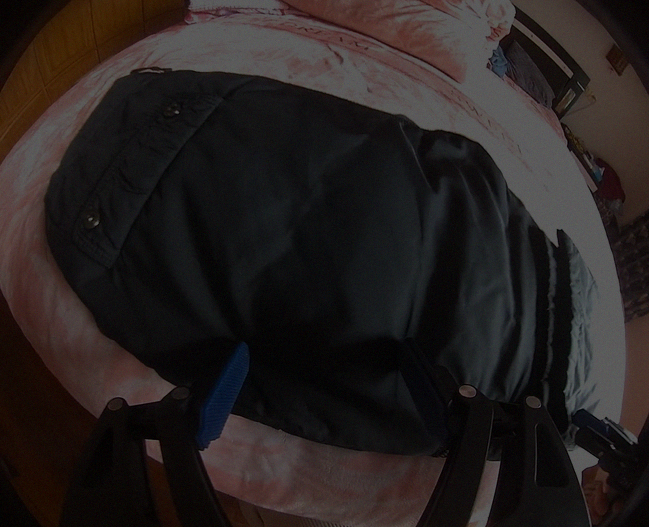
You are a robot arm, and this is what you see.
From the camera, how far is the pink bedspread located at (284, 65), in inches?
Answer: 9.3
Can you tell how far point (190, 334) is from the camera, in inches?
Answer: 3.9
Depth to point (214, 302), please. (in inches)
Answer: 4.1
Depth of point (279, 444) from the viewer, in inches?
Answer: 4.3
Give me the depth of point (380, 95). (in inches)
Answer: 9.8
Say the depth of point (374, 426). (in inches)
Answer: 4.2
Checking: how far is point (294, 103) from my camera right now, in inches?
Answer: 5.1
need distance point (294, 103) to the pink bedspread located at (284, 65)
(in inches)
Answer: 7.9
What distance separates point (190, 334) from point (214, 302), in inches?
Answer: 0.8
